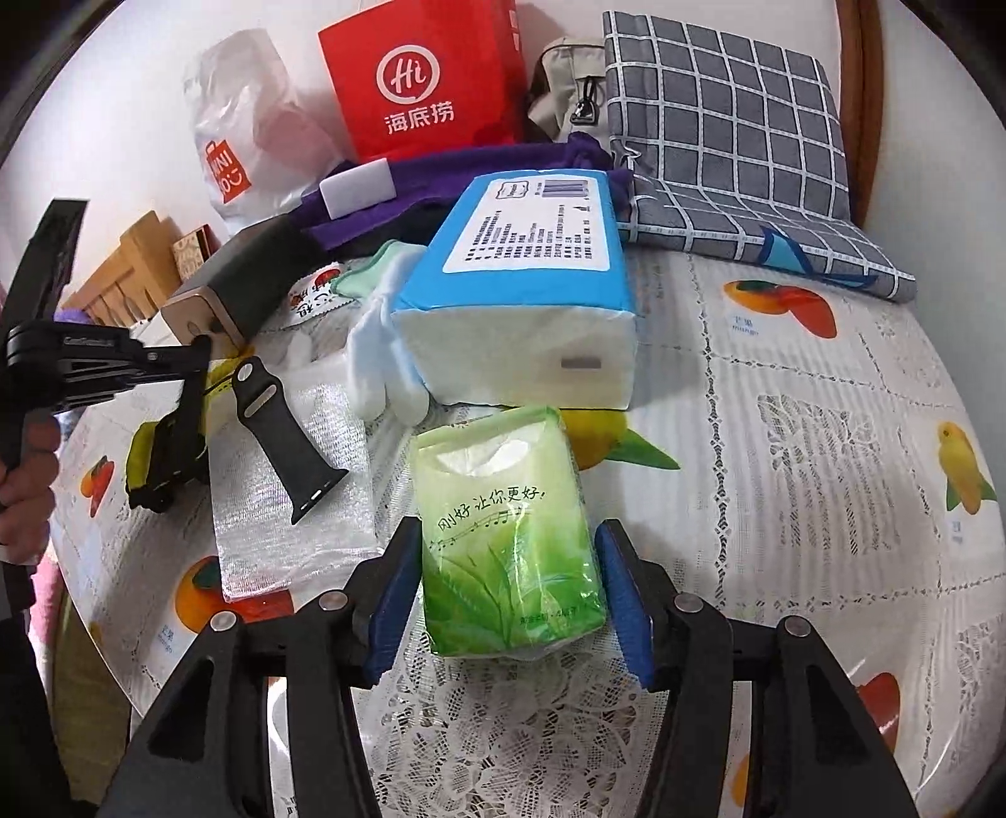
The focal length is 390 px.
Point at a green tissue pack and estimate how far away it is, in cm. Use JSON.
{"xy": [511, 581], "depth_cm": 9.8}
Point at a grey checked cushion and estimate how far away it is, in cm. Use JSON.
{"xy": [724, 126], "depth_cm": 24.5}
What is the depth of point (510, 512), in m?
0.109
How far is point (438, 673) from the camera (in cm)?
10.7
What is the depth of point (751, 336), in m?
0.179
